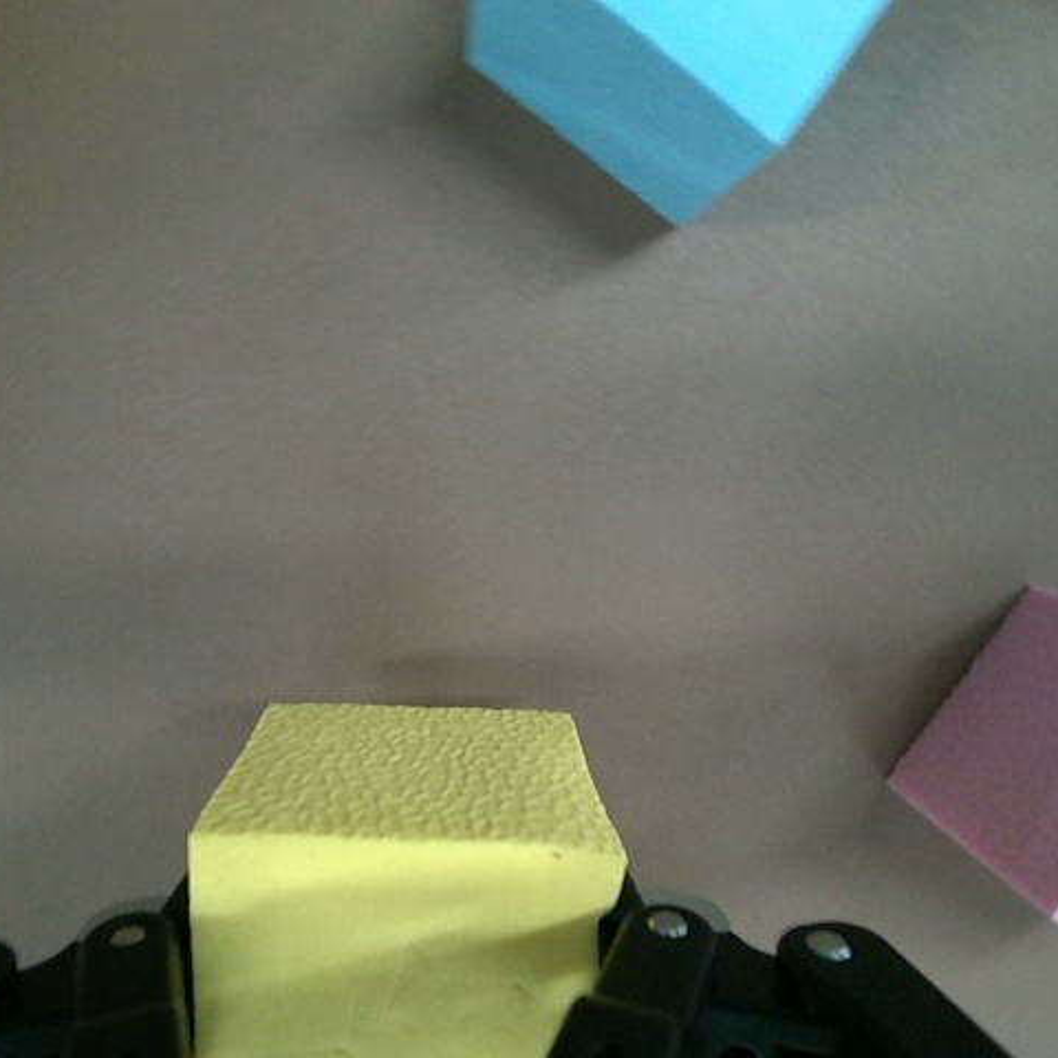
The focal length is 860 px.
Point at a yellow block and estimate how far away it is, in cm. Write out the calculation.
Pixel: (408, 869)
Opposite edges: (190, 881), (620, 881)
Size in pixels = 620 - 190 = 430 px
True size ~ 5.6 cm
Depth = focal length * true size / size in pixels = 860 * 5.6 / 430 = 11.2 cm
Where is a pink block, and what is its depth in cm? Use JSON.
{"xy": [1041, 765], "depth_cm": 17.5}
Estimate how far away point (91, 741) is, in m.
0.20
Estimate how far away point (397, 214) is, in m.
0.19
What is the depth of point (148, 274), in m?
0.19
